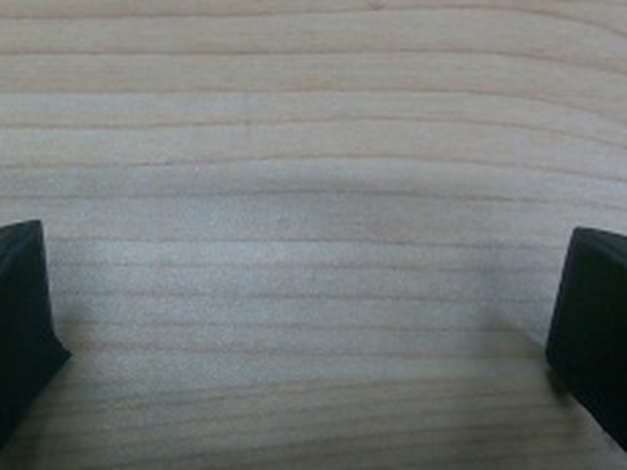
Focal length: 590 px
The photo places pixel (145, 338) at a depth of 3.8 inches.
Pixel (606, 373) and pixel (367, 354) are 1.4 inches apart.
The distance from pixel (356, 408) to pixel (145, 338) is 1.4 inches.
Checking pixel (606, 373) against pixel (367, 354), the one with less depth is pixel (606, 373).
In this image, the depth of pixel (332, 240) is roughly 4.2 inches.
The 3D distance between pixel (115, 278) and pixel (177, 139) comes to 1.2 inches.
The z-distance from the camera to pixel (356, 408) is 3.7 inches.
